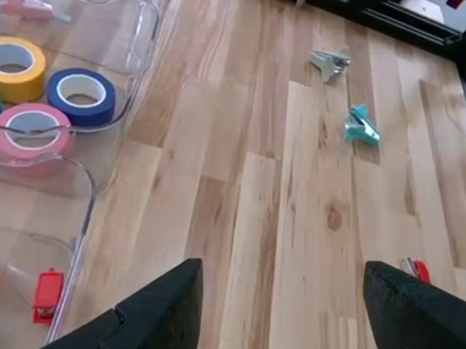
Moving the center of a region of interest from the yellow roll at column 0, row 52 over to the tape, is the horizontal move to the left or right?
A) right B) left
A)
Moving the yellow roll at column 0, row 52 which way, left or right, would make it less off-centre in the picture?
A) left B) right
B)
